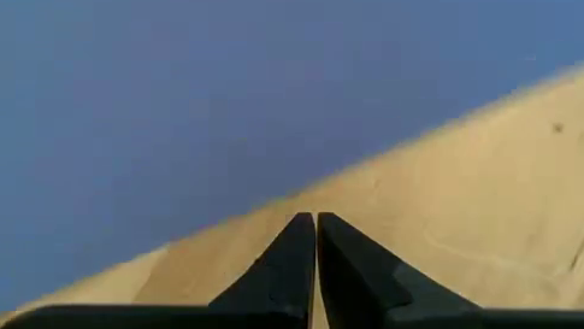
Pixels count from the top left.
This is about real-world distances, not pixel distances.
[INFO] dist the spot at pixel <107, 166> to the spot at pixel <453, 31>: 11.9 centimeters
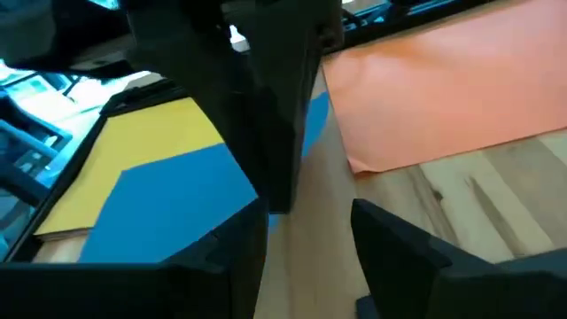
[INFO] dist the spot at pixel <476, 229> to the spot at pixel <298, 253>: 13.4 centimeters
